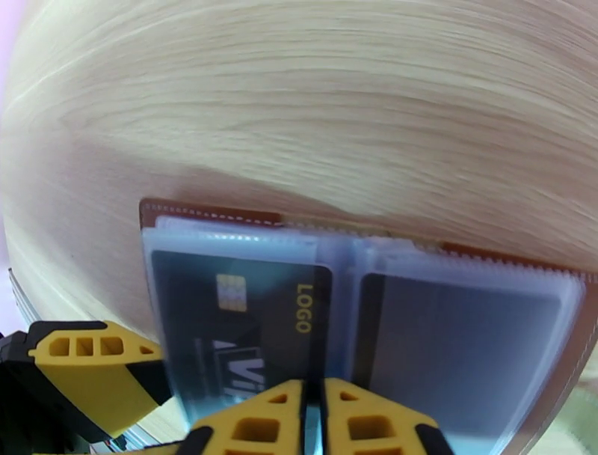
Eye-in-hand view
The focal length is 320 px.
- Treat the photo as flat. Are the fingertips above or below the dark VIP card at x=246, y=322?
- The fingertips appear below the dark VIP card at x=246, y=322 in the photo.
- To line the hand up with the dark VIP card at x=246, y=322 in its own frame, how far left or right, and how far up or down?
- Go 20 millimetres to the left and 22 millimetres up.
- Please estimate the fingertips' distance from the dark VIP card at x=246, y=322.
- About 31 millimetres straight-line.
